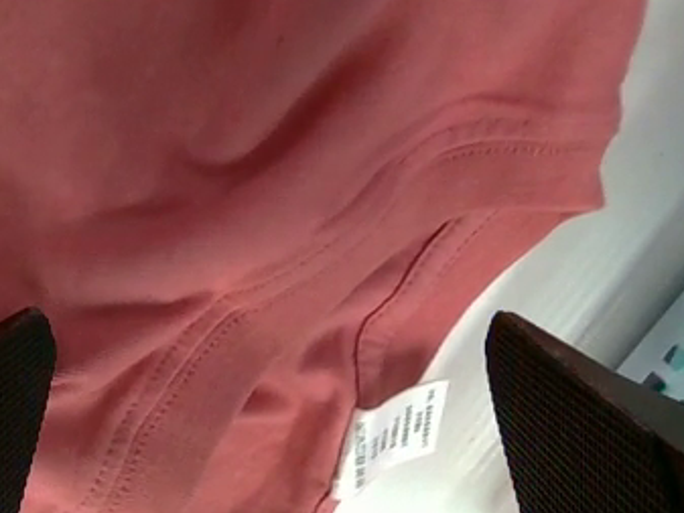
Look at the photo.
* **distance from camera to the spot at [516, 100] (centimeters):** 17
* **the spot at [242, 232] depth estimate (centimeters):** 15
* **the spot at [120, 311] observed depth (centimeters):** 16
